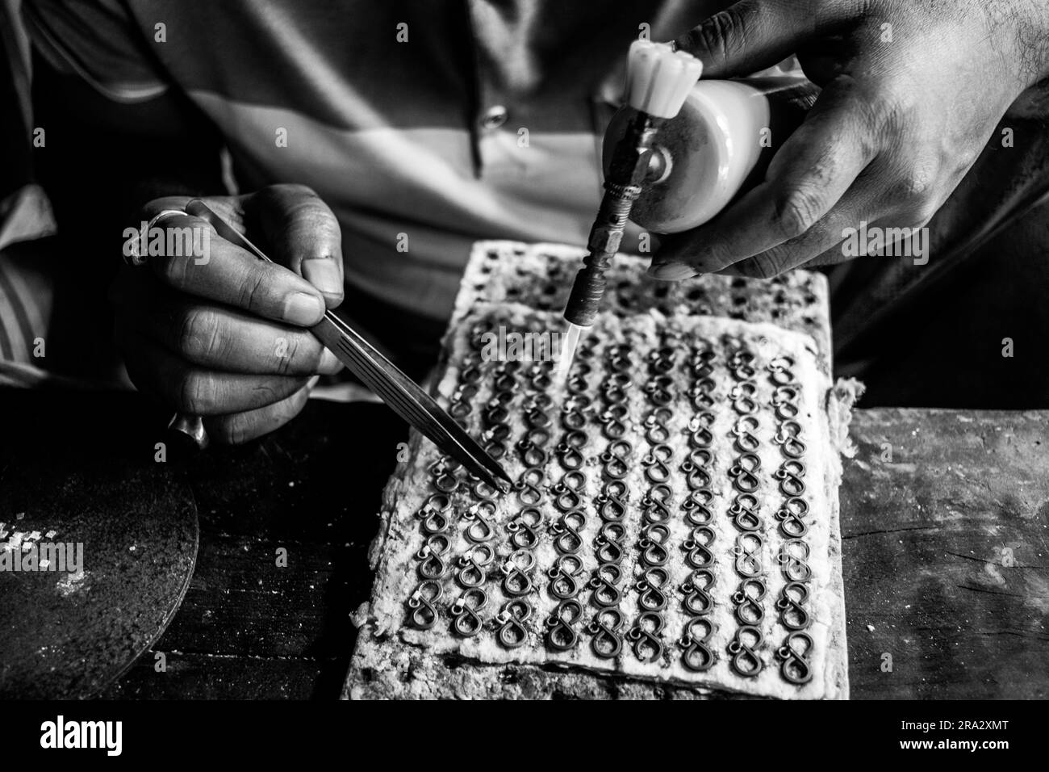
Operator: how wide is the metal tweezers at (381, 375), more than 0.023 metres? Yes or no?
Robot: No.
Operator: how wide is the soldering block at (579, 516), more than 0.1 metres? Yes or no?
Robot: Yes.
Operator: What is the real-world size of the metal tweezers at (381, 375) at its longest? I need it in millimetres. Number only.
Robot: 159
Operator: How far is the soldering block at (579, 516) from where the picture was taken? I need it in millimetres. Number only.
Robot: 391
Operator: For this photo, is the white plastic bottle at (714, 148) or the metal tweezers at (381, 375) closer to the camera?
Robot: white plastic bottle
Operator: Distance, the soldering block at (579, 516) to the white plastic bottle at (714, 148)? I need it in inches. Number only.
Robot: 5.7
